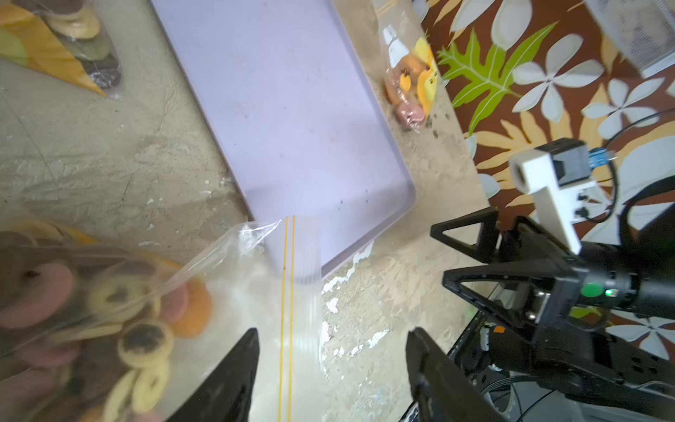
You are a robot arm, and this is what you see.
Operator: If I'm looking through this camera, how far away is the yellow zip strip seen at (287, 217)? No need to be exact.
Robot: The yellow zip strip seen at (287, 217) is at a depth of 0.25 meters.
Operator: If I'm looking through this camera, how far away is the lilac tray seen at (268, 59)? No need to be exact.
Robot: The lilac tray is at a depth of 0.30 meters.
Operator: If I'm looking through this camera, how far away is the ziploc bag seen at (120, 328)? No need to be exact.
Robot: The ziploc bag seen at (120, 328) is at a depth of 0.15 meters.
Operator: What lateral offset do the fingertips have to make up to be aligned with the yellow zip strip seen at (287, 217)? No need to be exact.
Robot: Laterally, the yellow zip strip seen at (287, 217) lies away from the gripper tips by 0.05 meters to the left.
Operator: sideways and vertical correction to aim the gripper at the lilac tray? No need to be exact.
Robot: Centering the claw on the lilac tray means moving it 0.08 meters to the left and 0.11 meters up.
Operator: Which way is the ziploc bag seen at (120, 328) from the fingertips, left or right, and how far? No need to be exact.
Robot: The lateral move that lines the hand up with the ziploc bag seen at (120, 328) is 0.14 meters to the left.
